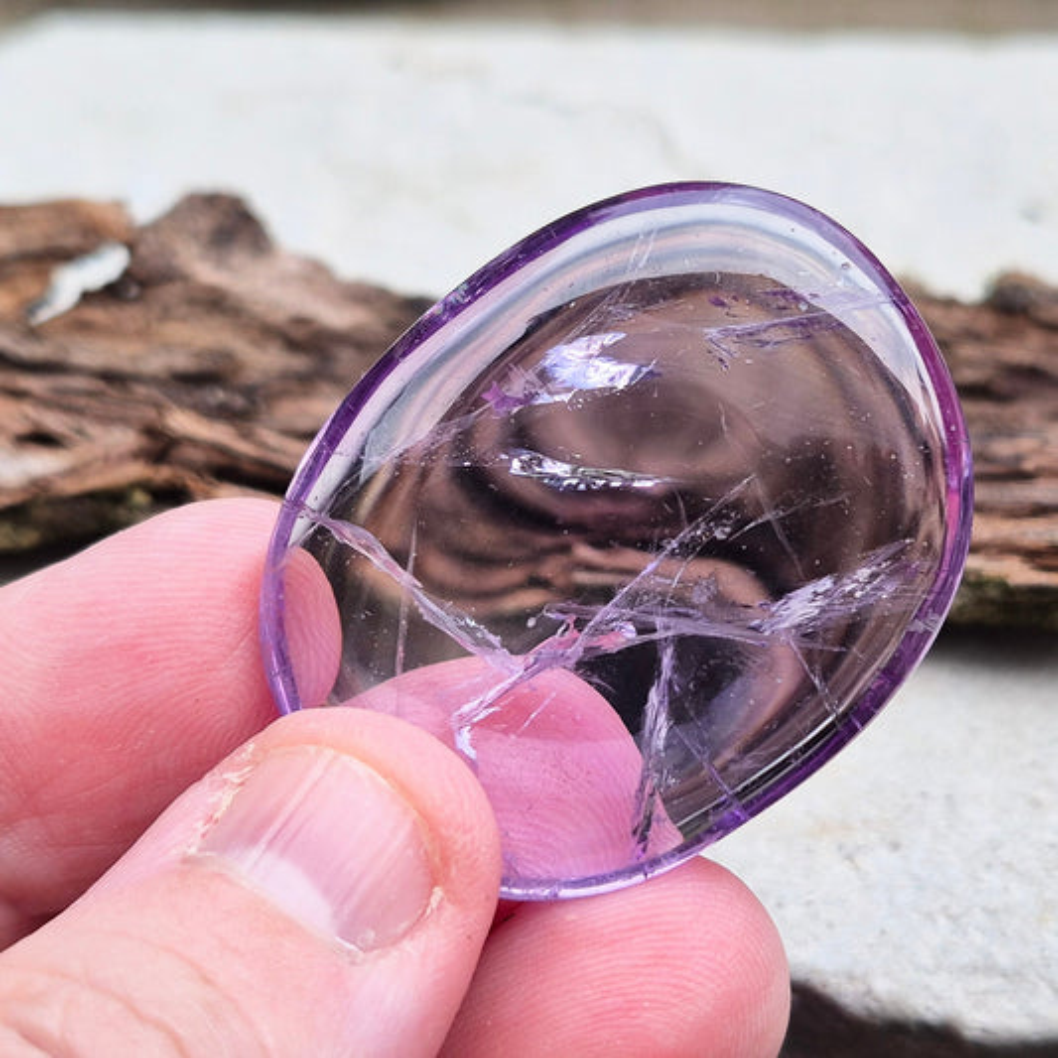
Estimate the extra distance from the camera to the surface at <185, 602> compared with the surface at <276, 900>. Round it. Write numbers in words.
Two centimetres
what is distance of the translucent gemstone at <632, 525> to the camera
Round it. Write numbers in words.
Thirteen centimetres
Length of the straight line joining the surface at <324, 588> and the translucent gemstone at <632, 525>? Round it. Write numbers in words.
Two centimetres
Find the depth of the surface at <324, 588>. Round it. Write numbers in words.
Thirteen centimetres
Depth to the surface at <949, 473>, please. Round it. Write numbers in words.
Twelve centimetres
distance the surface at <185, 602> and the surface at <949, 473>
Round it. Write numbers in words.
Five centimetres
